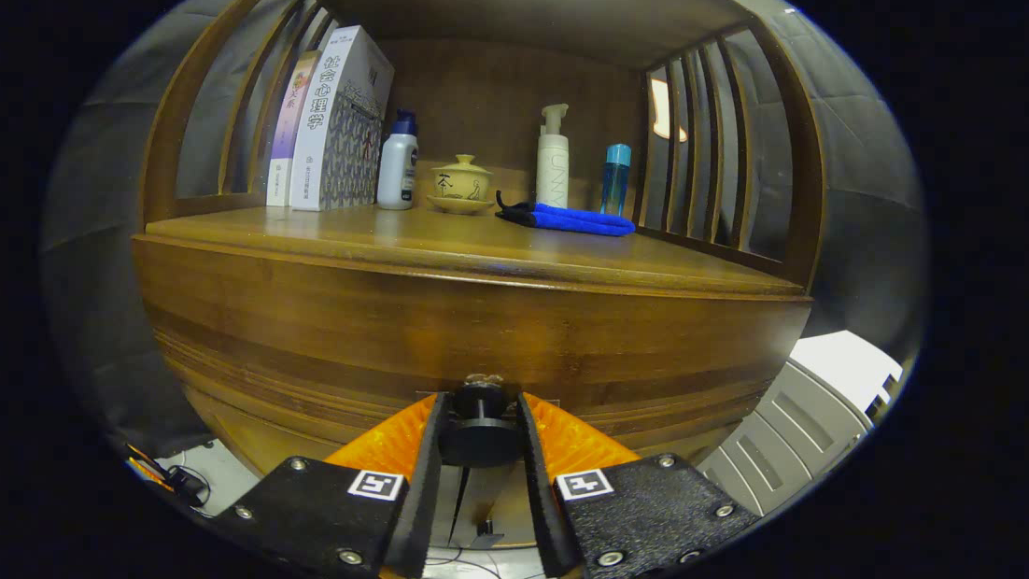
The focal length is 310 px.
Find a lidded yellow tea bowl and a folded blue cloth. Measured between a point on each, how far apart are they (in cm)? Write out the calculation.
Lidded yellow tea bowl: at (460, 184), depth ≈ 33.8 cm
Folded blue cloth: at (574, 219), depth ≈ 30.8 cm
Gap in the image plane ≈ 13.3 cm
Depth gap = 33.8 − 30.8 = 3.0 cm
Distance = √(gap in the image plane² + depth gap²) = √(13.3² + 3.0²) = 13.6 cm
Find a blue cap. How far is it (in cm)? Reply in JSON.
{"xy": [406, 123], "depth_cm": 31.3}
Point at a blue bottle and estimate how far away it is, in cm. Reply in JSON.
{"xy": [615, 179], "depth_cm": 36.9}
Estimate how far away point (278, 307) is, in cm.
12.6
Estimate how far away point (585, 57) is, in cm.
39.3
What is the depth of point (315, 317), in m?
0.128
